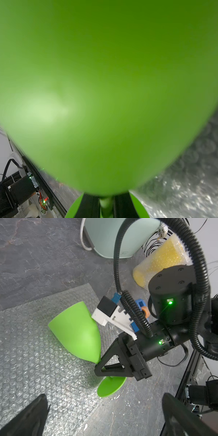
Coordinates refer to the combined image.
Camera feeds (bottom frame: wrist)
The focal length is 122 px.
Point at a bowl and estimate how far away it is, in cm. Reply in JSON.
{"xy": [76, 331], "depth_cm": 20.4}
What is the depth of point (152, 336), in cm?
20.5
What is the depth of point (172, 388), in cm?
44.7
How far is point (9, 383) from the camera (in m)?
0.197
